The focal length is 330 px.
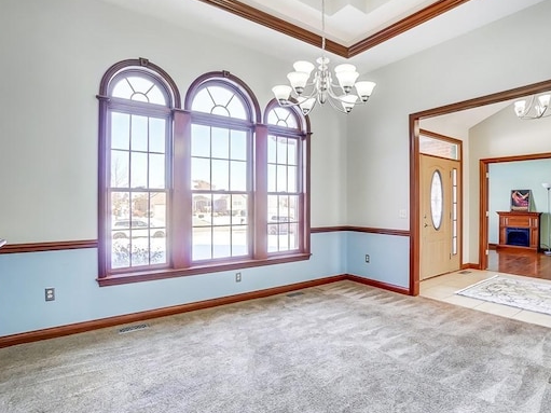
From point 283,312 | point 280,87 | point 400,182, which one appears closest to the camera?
point 280,87

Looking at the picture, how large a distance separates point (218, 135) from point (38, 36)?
77.0 inches

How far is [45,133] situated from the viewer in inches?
133

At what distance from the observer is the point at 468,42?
388cm

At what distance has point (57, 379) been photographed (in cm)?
256

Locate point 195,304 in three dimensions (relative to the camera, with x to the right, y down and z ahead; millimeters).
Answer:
(-967, 1212, 4074)

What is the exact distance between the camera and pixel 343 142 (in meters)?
5.57

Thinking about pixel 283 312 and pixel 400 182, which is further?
pixel 400 182

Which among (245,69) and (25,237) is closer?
(25,237)

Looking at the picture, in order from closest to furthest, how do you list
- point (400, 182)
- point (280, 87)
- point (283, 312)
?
point (280, 87), point (283, 312), point (400, 182)

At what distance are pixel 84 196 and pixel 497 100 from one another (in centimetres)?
470

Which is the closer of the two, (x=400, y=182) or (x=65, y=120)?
(x=65, y=120)

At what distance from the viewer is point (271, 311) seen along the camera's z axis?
157 inches

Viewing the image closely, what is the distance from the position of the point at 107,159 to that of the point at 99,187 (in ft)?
1.04

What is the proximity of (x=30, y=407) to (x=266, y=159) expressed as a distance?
3526 mm

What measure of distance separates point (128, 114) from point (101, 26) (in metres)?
0.90

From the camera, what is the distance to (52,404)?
7.33 feet

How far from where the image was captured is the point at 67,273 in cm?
344

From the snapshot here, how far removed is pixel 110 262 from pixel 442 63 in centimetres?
474

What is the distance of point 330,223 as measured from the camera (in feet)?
17.7

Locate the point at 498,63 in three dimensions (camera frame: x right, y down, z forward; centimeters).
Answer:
(258, -166, 360)

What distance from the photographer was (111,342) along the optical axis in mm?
3189

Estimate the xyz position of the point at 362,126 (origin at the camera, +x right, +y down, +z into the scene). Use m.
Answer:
(1.46, -1.31, 5.30)
